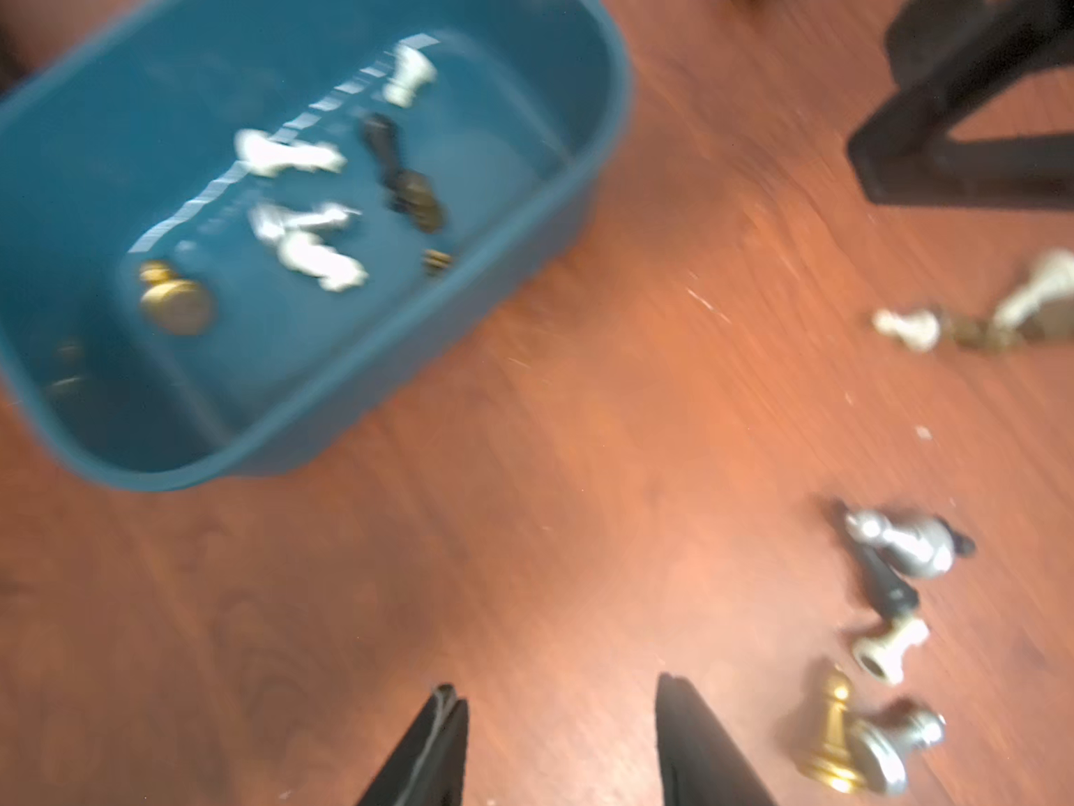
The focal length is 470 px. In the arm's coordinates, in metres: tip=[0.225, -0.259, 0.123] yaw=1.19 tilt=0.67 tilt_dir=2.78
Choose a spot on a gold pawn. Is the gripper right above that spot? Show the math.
Gold pawn: pixel (829, 765)
Going straight down, the gripper lands at: (573, 599)
Gap right in the picture ≈ 0.104 m
Gap up in the picture ≈ -0.060 m
Picture right, in the arm's axes = (cos(yaw), sin(yaw)) = (cos(1.19), sin(1.19)) = (0.372, 0.928)
Picture up, in the arm's axes = (-sin(yaw), cos(yaw)) = (-0.928, 0.372)
Move = gap right * picture right + gap up * picture up = 0.104 * (0.372, 0.928) + (-0.060) * (-0.928, 0.372) = (0.094, 0.074) m
Goal = tip + move = (0.225, -0.259) + (0.094, 0.074) = (0.319, -0.185) m
Distance to move = sqrt(0.094^2 + 0.074^2) = 0.120 m
Lined up (within 0.02 m)? 0.120 >= 0.02, so no
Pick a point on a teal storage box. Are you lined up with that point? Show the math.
Teal storage box: pixel (95, 178)
Going straight down, the gripper lands at: (573, 599)
Gap right in the picture ≈ -0.206 m
Gap up in the picture ≈ 0.170 m
Picture right, in the arm's axes = (cos(yaw), sin(yaw)) = (cos(1.19), sin(1.19)) = (0.372, 0.928)
Picture up, in the arm's axes = (-sin(yaw), cos(yaw)) = (-0.928, 0.372)
Move = gap right * picture right + gap up * picture up = -0.206 * (0.372, 0.928) + 0.170 * (-0.928, 0.372) = (-0.234, -0.128) m
Goal = tip + move = (0.225, -0.259) + (-0.234, -0.128) = (-0.009, -0.387) m
Distance to move = sqrt((-0.234)^2 + (-0.128)^2) = 0.267 m
Lined up (within 0.02 m)? 0.267 >= 0.02, so no
